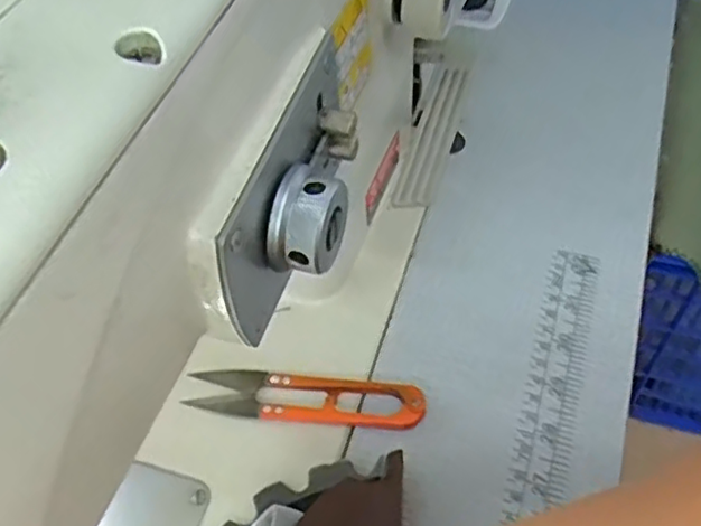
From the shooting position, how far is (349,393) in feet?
1.20

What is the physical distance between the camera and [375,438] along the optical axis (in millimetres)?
352

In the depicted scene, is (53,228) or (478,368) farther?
(478,368)

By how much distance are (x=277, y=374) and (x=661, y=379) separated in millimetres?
812

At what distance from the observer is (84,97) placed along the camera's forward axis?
0.17 m

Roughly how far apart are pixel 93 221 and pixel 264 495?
20.9 centimetres

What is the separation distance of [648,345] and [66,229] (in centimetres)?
98.9

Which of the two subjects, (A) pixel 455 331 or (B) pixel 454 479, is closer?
(B) pixel 454 479

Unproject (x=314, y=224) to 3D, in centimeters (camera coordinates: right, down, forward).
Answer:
(-1.2, -1.3, 24.5)

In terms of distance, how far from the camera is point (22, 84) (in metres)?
0.17

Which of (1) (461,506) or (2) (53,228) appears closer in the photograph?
(2) (53,228)

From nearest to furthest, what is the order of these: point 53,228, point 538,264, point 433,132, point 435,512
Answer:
point 53,228 < point 435,512 < point 433,132 < point 538,264

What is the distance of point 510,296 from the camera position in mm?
397

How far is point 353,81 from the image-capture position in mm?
320

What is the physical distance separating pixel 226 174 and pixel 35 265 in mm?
85

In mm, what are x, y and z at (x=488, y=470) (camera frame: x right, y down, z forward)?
(65, 97, 343)

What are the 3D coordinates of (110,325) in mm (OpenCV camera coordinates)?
(-61, 16, 186)

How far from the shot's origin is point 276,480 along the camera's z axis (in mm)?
343

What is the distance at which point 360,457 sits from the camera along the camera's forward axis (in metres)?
0.35

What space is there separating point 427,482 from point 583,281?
0.14m

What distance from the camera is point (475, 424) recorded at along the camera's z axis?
14.02 inches

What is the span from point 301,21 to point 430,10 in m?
0.10

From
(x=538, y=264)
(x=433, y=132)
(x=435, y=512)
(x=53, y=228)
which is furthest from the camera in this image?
(x=538, y=264)
